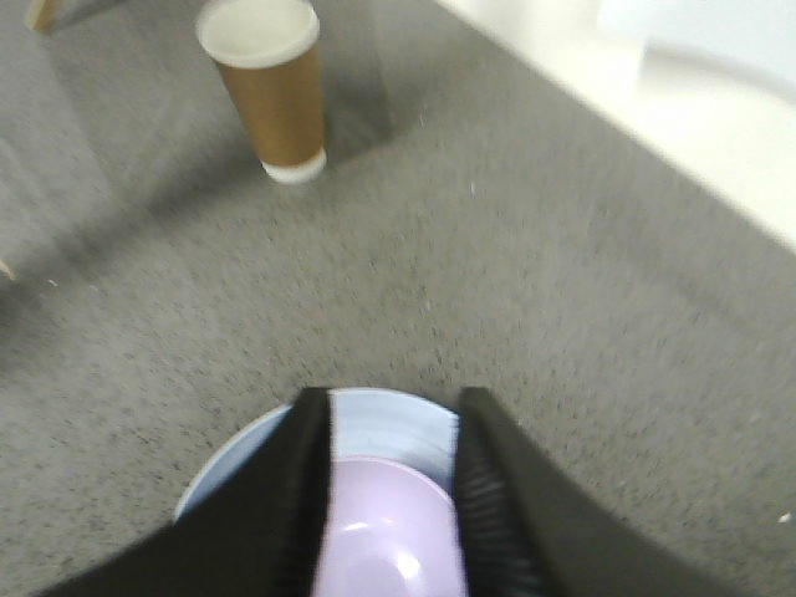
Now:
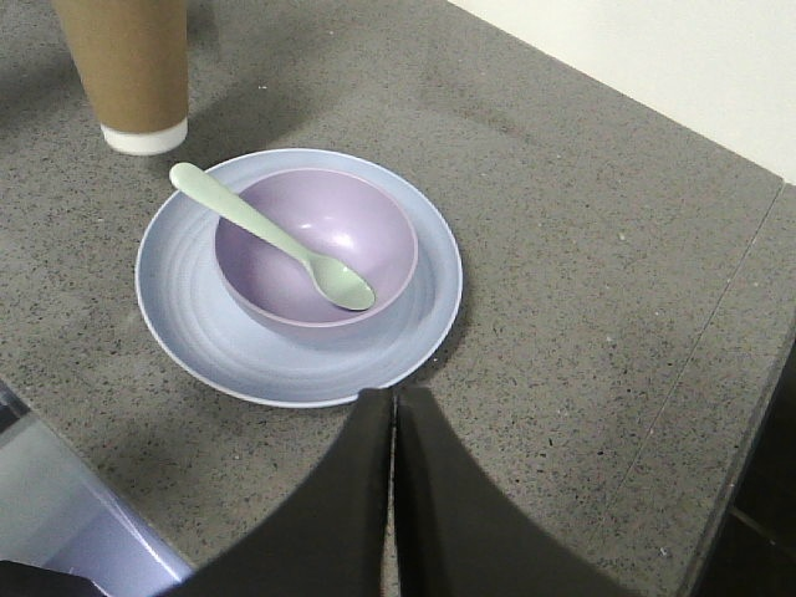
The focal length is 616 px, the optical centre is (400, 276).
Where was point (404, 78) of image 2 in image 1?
[552, 284]
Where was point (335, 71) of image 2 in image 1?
[467, 267]
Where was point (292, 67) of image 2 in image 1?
[419, 259]
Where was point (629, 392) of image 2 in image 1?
out of view
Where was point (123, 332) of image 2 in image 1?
out of view
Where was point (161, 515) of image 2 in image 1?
out of view
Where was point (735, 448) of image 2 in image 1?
out of view
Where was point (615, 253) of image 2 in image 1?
out of view
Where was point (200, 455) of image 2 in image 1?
out of view
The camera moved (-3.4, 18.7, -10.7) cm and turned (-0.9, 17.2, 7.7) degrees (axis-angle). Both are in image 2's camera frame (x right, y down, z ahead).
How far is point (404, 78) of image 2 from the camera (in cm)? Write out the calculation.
In image 1: (552, 284)
Lens distortion: small
Corrected for the turn = (552, 284) rotated by (0.9, -17.2, -7.7) degrees = (364, 267)
Disparity in y = 267 - 78 = 189 px
Pixels from centre = 267 - 276 = -9 px
Depth = (focal length × move down - pixels from centre × move ahead) / disparity = (616 × 18.7 - (-9) × (-10.7)) / 189 = (11519.2 - 96.3) / 189 = 11422.9 / 189 = 60.4 cm
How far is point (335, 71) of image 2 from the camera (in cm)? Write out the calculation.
In image 1: (467, 267)
Lens distortion: small
Corrected for the turn = (467, 267) rotated by (0.9, -17.2, -7.7) degrees = (278, 261)
Disparity in y = 261 - 71 = 190 px
Pixels from centre = 261 - 276 = -15 px
Depth = (focal length × move down - pixels from centre × move ahead) / disparity = (616 × 18.7 - (-15) × (-10.7)) / 190 = (11519.2 - 160.5) / 190 = 11358.7 / 190 = 59.8 cm
